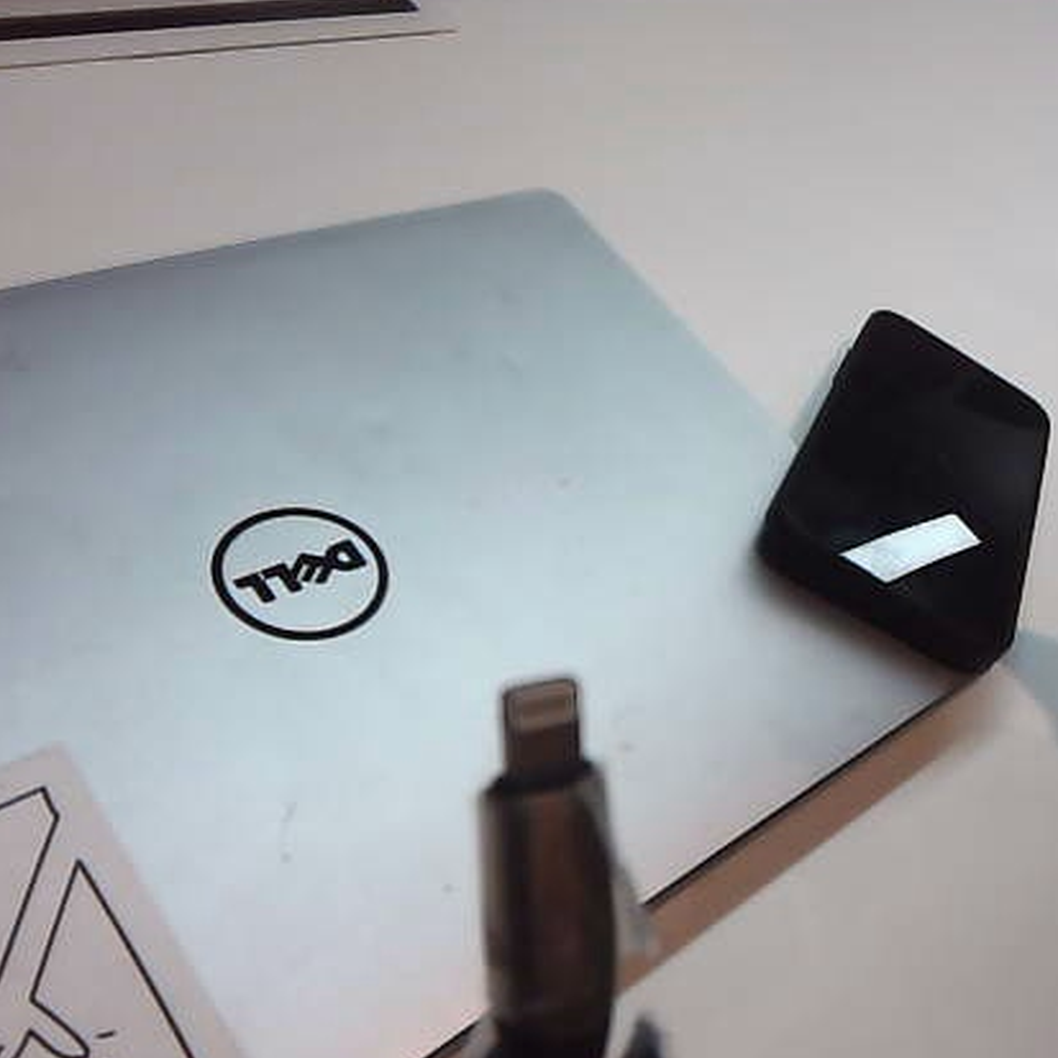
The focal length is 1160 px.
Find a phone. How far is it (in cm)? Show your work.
Position in the image: (903, 513)
Edge pixels: (809, 428), (1027, 547)
Size in the image = sqrt((1027 - 809)**2 + (547 - 428)**2) = 248 px
Physical size ~ 8.0 cm
Depth = focal length * physical size / size in the image = 1160 * 8.0 / 248 = 37.4 cm
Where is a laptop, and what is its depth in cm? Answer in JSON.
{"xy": [231, 521], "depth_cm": 28.5}
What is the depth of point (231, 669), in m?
0.261
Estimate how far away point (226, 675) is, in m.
0.260
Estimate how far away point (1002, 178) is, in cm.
57.6
